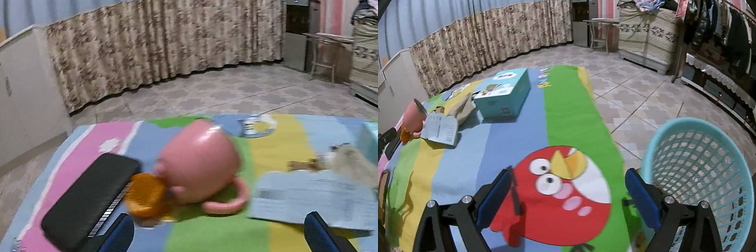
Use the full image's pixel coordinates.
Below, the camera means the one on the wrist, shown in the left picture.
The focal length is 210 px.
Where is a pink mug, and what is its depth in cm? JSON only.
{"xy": [201, 165], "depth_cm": 19.4}
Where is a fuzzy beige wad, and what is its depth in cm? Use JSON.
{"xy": [356, 165], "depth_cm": 22.1}
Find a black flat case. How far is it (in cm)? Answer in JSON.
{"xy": [90, 199], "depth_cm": 21.1}
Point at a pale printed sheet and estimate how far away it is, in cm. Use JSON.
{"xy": [312, 200], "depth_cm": 18.4}
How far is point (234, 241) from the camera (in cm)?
18.3
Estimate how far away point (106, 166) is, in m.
0.257
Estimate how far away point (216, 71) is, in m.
2.392
